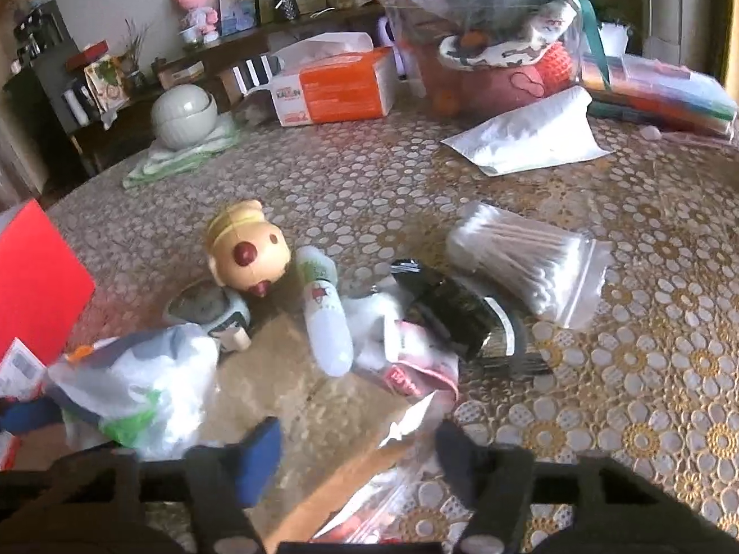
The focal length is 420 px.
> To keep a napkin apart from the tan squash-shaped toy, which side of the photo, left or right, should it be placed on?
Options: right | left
right
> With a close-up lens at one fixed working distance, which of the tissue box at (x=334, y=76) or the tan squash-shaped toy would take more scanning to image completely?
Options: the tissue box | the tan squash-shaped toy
the tissue box
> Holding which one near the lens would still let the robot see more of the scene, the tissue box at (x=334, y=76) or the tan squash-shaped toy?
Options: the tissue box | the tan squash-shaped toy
the tan squash-shaped toy
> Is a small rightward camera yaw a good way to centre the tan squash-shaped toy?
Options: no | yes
no
